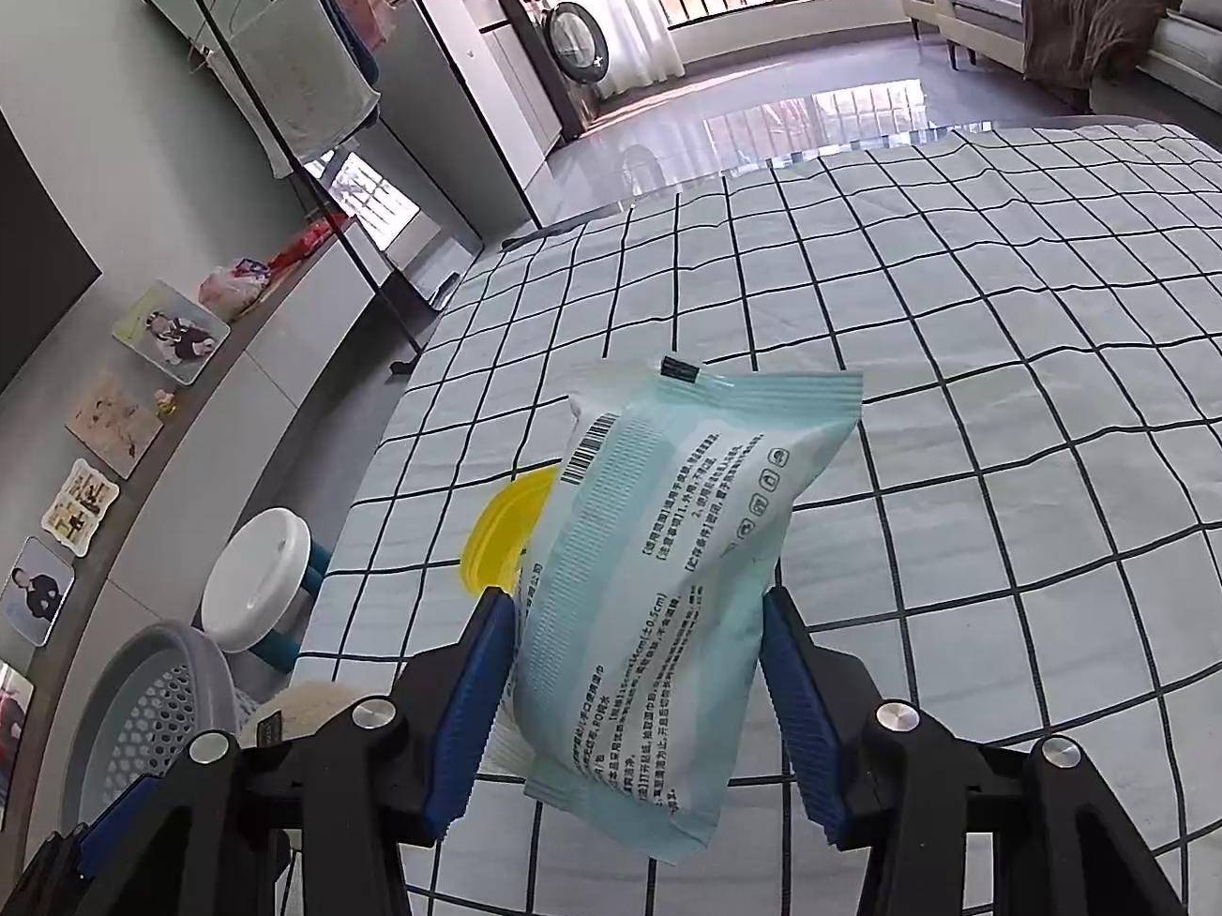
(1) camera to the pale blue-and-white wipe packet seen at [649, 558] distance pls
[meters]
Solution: Around 0.104m.
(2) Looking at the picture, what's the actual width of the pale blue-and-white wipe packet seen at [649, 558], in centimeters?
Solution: Looks like 4.8cm.
